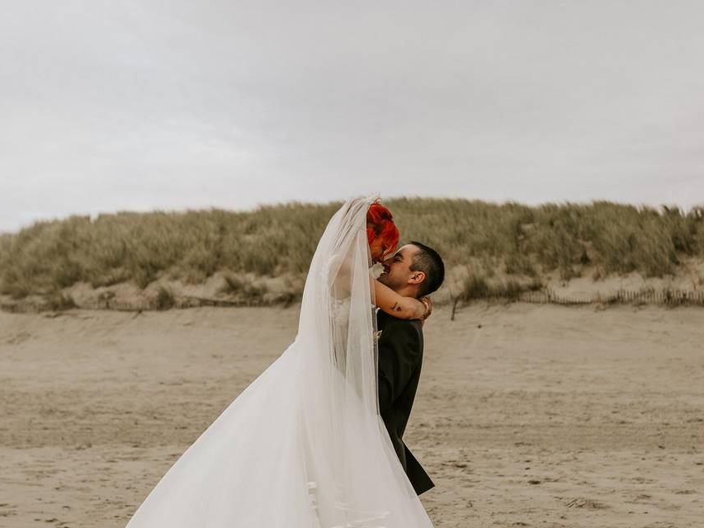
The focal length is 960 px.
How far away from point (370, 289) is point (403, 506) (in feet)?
3.15

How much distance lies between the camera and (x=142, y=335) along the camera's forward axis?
18.4 m

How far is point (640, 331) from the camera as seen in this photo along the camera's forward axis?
15.9 meters

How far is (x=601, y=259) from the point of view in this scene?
1766cm

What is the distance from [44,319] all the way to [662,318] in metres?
12.2

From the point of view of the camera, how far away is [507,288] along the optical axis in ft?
56.8

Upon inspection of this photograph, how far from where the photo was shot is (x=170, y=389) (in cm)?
1527

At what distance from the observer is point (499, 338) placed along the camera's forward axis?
53.4 feet

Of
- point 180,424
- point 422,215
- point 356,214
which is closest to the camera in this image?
point 356,214

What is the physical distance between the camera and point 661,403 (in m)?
13.1

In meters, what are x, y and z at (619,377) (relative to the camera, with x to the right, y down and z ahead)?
(3.99, 1.69, 14.35)

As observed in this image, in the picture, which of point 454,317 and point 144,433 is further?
point 454,317

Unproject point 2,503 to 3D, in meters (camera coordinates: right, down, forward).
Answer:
(-3.23, 2.22, 8.93)

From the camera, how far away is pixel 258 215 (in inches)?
926

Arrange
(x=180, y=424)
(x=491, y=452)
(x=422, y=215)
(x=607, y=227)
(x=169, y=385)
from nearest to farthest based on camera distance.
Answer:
(x=491, y=452)
(x=180, y=424)
(x=169, y=385)
(x=607, y=227)
(x=422, y=215)

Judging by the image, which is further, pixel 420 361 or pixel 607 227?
pixel 607 227

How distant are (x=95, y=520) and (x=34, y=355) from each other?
10.9 m

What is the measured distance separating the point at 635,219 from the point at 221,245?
8.76 metres

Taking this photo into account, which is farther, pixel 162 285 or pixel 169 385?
pixel 162 285

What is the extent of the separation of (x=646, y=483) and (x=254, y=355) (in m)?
8.80

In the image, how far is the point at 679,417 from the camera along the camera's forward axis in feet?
40.8

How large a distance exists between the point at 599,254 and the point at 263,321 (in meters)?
6.37

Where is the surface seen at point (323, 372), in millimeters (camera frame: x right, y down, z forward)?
(-125, 470, 4172)
